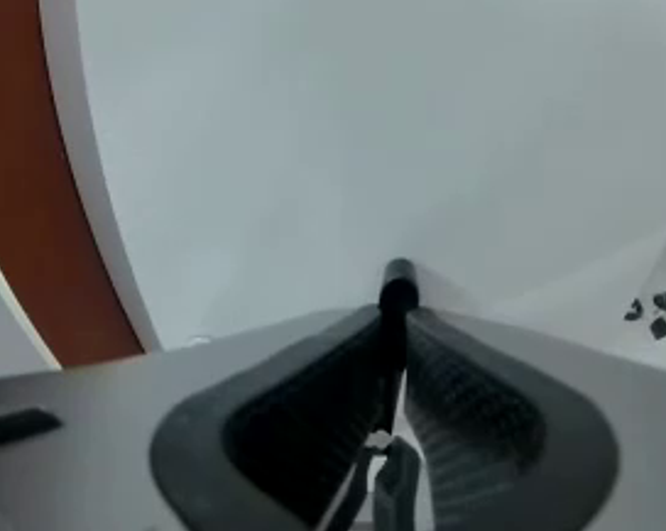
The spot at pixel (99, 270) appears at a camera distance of 22.5 cm.
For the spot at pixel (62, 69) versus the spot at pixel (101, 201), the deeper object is the spot at pixel (101, 201).
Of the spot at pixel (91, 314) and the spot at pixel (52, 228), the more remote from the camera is the spot at pixel (91, 314).
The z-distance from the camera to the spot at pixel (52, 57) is 13.8 cm.
